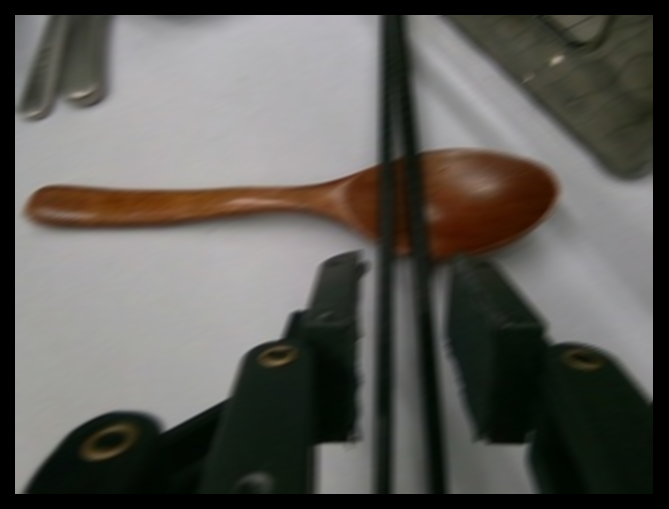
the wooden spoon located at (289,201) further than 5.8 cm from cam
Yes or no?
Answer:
yes
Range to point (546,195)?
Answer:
12.6 cm
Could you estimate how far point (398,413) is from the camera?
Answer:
11.8 cm
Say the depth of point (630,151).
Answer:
13.6 cm
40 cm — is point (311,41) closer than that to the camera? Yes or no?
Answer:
yes
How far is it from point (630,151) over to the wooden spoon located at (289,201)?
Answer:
11.3 cm
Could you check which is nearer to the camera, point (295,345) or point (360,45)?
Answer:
point (295,345)
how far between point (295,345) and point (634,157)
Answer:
13.3 cm
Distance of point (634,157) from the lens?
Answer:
13.6 cm
